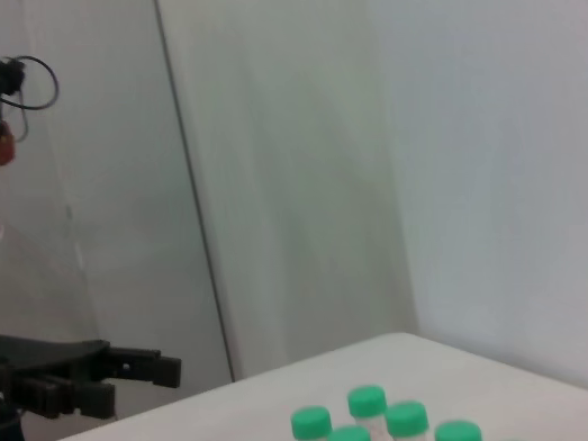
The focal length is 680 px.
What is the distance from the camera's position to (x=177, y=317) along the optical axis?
5.919ft

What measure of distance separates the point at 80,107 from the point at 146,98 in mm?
158

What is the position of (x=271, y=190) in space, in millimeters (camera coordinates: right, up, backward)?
(-47, 62, -1414)

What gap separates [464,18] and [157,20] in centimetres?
116.6

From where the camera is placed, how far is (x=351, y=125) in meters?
1.12

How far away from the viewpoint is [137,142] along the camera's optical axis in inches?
67.27

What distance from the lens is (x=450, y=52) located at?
69.2 cm

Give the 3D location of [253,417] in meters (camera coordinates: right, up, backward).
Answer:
(-0.043, -0.211, -0.735)

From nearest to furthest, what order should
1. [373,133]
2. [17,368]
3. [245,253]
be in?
[17,368] < [373,133] < [245,253]

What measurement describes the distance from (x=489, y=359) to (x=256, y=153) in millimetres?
780

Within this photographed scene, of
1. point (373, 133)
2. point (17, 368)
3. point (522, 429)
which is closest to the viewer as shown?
point (17, 368)

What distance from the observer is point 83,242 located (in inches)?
67.63

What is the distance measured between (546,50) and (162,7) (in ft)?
4.07

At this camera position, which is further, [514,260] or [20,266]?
[20,266]

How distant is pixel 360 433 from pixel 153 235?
4.781 feet

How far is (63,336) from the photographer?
5.723ft

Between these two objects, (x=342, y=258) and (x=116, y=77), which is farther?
(x=116, y=77)

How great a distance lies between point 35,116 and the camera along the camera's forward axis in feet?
5.33

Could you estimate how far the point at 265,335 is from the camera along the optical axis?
5.291 feet

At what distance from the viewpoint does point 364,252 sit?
3.851 feet

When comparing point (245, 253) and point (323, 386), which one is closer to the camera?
point (323, 386)

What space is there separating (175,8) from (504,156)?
44.15 inches

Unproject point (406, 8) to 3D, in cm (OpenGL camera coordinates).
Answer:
(12.1, 22.9, -73.2)
